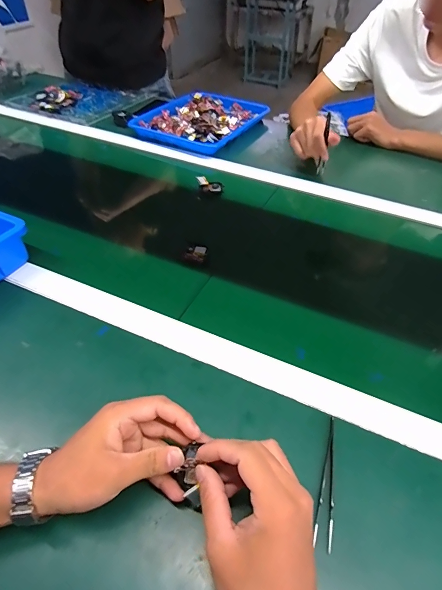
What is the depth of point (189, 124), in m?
0.898
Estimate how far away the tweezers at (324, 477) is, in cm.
32.5
